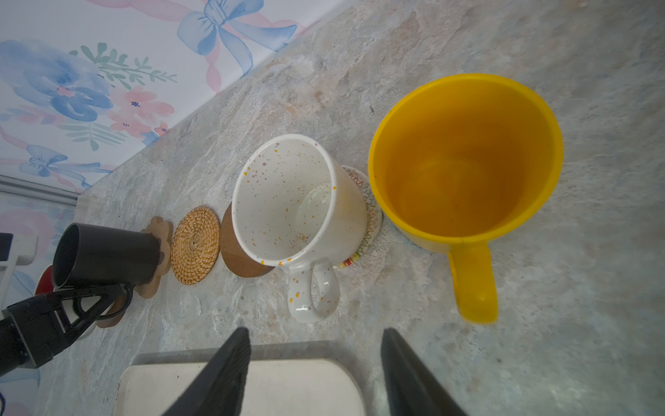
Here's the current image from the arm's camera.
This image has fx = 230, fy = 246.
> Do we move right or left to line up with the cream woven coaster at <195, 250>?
left
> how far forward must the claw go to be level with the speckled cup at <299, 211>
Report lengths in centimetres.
16.7 cm
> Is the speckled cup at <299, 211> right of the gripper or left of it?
left
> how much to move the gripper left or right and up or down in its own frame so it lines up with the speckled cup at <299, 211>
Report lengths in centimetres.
left 1.4 cm, down 3.2 cm
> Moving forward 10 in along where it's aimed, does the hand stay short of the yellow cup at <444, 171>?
nope
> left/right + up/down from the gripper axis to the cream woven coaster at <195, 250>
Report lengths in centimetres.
left 17.2 cm, down 12.0 cm
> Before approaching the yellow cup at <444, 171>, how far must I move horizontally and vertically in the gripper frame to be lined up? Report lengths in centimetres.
right 11.2 cm, up 2.5 cm
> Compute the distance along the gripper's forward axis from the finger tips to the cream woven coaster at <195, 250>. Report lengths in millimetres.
222 mm
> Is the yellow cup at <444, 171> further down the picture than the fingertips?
nope
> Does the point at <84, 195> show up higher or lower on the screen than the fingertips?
higher
